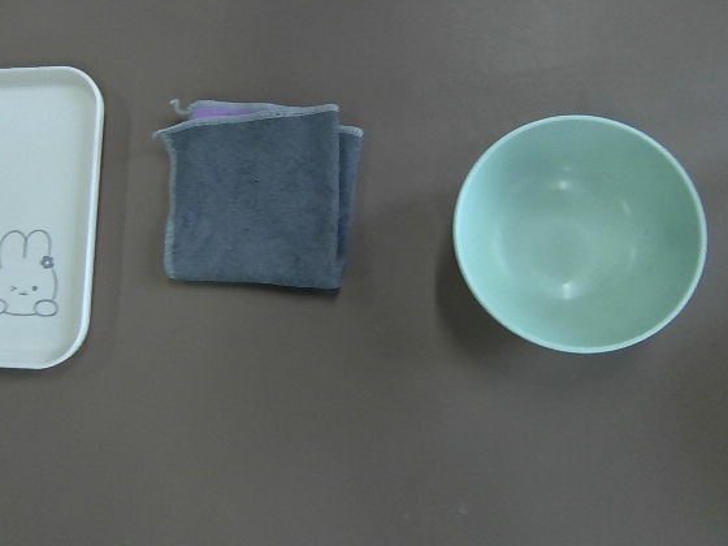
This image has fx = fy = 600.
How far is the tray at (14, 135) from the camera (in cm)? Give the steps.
True size ≈ 22.4 cm
Edge pixels: (15, 69), (15, 367)
Size in pixels = 367 − 69 = 298 px
Distance from the camera = focal length × true size ÷ size in pixels = 600 × 22.4 ÷ 298 = 45.1 cm
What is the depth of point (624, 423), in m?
0.37
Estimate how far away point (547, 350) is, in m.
0.38
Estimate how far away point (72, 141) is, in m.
0.45
